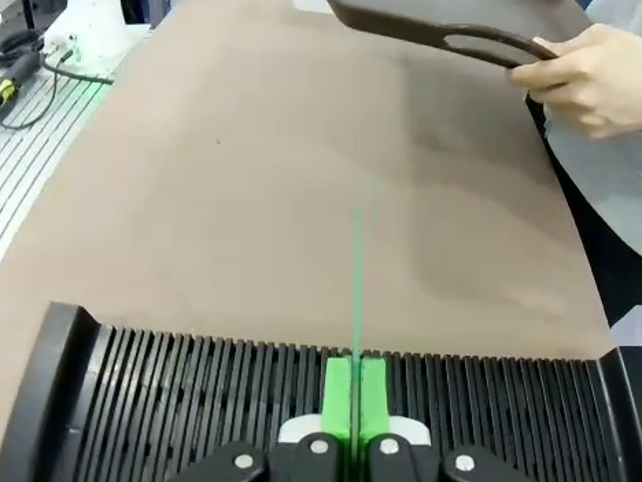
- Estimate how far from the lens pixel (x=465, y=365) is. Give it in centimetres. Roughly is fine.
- 36 centimetres
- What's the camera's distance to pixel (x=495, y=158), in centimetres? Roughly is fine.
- 57 centimetres
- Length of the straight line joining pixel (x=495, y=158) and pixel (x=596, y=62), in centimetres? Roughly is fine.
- 27 centimetres
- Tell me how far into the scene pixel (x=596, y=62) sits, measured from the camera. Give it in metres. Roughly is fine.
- 0.30 metres
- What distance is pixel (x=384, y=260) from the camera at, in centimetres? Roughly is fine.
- 45 centimetres
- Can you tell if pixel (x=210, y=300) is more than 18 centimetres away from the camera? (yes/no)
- yes
